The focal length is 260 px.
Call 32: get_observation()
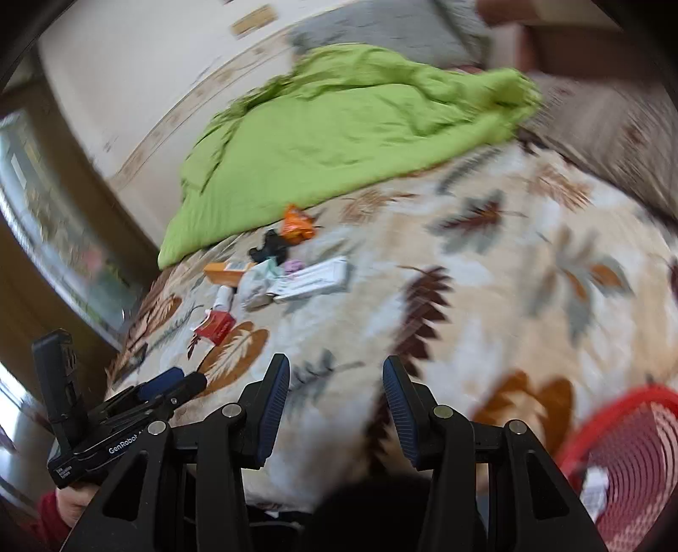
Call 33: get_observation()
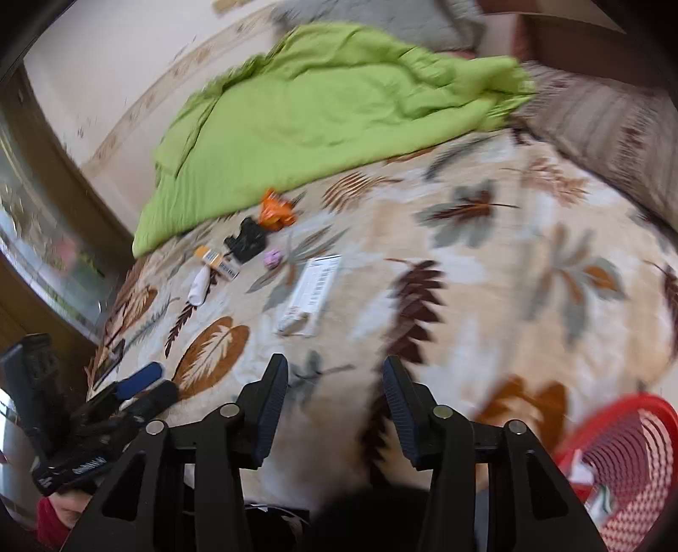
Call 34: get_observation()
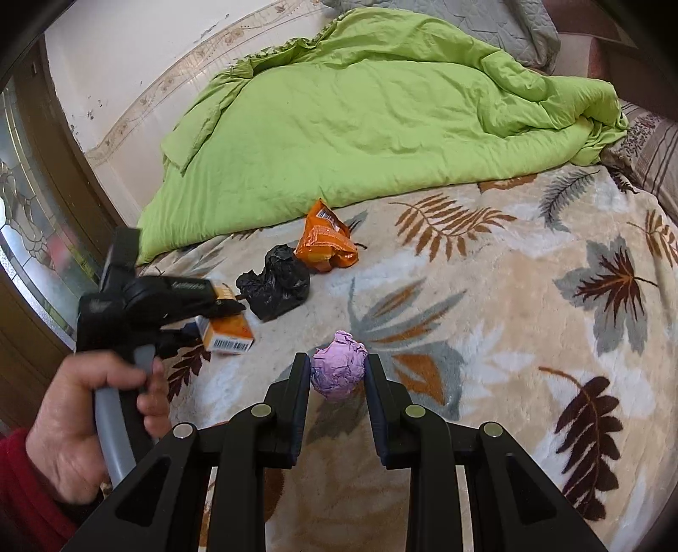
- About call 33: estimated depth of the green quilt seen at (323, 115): 53.4 cm
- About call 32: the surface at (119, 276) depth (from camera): 92.2 cm
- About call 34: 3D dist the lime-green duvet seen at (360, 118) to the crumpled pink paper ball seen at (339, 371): 45.3 cm
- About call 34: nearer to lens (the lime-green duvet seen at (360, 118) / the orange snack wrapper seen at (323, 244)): the orange snack wrapper
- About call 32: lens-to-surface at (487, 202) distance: 33.4 cm
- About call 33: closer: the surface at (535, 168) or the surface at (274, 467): the surface at (274, 467)
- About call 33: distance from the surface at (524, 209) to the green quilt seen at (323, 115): 50.9 cm
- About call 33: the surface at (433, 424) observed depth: 7.2 cm
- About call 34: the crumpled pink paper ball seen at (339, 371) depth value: 11.7 cm
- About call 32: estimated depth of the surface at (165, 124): 78.9 cm
